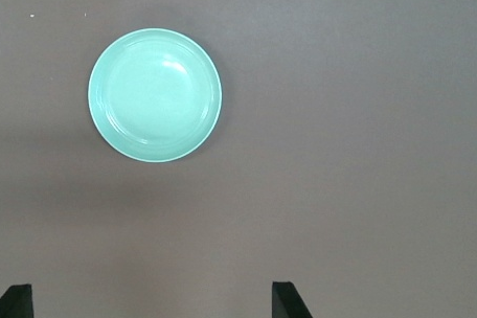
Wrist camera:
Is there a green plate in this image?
yes

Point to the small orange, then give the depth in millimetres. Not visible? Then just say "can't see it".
can't see it

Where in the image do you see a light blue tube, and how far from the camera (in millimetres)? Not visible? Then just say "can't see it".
can't see it

